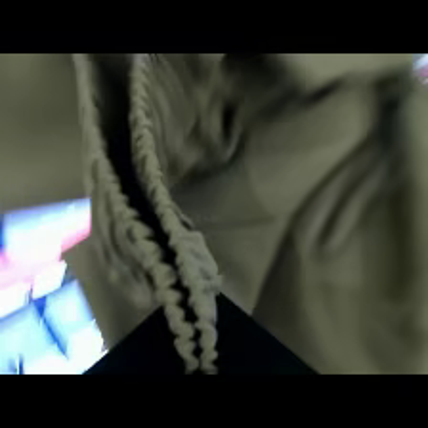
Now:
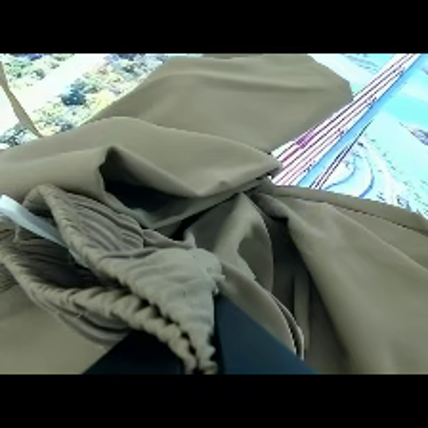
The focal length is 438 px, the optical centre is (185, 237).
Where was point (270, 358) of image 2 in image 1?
on the gripper
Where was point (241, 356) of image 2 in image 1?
on the gripper
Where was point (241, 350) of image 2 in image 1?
on the gripper
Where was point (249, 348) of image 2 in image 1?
on the gripper
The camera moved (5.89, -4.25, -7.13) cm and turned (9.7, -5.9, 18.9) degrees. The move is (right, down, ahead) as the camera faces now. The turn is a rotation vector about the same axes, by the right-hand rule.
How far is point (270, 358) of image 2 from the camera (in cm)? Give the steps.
In image 1: it moves with the camera, so can't triangulate
Estimated depth ≈ 10.8 cm
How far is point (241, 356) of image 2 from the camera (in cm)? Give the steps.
In image 1: it moves with the camera, so can't triangulate
Estimated depth ≈ 11.0 cm
